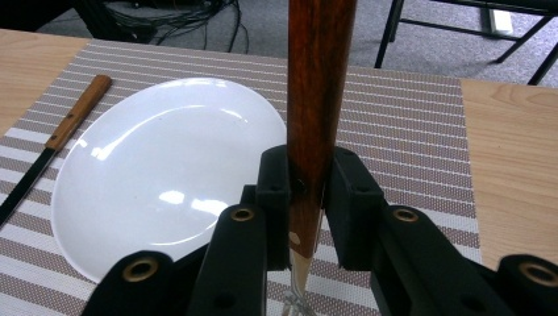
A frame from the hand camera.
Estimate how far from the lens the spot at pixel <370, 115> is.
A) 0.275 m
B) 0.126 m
A) 0.275 m
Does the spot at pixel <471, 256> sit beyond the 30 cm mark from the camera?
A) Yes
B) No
B) No
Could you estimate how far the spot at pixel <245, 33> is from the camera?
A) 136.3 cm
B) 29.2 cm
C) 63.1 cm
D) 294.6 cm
A) 136.3 cm
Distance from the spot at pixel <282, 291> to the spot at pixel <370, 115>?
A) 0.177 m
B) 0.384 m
A) 0.177 m
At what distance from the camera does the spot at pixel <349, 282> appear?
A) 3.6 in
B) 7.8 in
B) 7.8 in
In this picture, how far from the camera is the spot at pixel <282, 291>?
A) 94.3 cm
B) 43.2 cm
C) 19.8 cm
C) 19.8 cm
